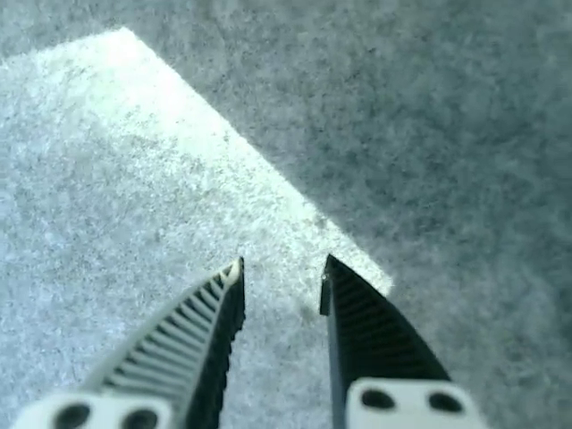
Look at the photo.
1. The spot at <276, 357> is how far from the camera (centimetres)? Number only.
17.2
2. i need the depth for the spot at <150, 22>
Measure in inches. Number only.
6.6
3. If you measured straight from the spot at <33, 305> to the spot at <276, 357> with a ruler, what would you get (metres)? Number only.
0.127
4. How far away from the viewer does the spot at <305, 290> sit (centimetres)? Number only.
16.5
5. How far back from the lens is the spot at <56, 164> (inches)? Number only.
7.4
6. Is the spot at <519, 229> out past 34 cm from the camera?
No.
